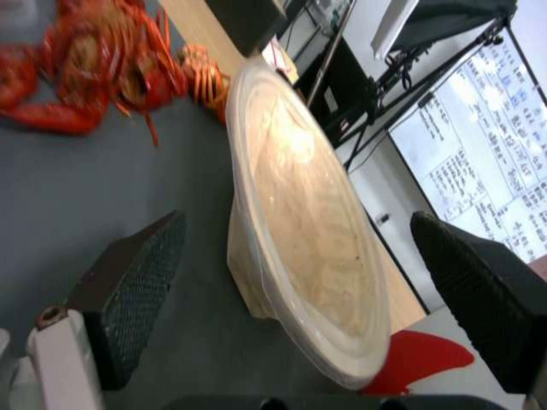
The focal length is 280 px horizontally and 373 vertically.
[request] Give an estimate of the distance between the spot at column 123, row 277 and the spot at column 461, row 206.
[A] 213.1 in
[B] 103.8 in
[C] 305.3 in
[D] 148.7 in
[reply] [B]
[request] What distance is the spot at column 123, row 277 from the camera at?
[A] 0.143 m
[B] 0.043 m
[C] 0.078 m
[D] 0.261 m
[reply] [C]
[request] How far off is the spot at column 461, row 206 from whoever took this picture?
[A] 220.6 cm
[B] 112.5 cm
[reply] [A]
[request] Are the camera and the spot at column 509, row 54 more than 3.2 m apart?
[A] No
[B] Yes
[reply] [A]
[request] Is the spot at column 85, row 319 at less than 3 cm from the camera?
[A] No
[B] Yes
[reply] [A]
